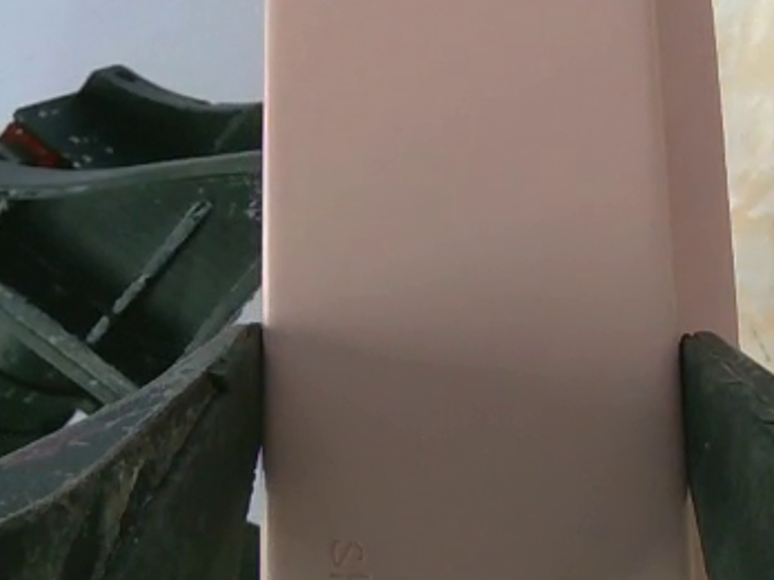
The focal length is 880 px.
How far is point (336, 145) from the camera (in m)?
0.137
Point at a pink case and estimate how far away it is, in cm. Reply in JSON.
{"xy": [477, 285], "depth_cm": 13.2}
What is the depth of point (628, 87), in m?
0.134
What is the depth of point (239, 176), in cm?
22.4
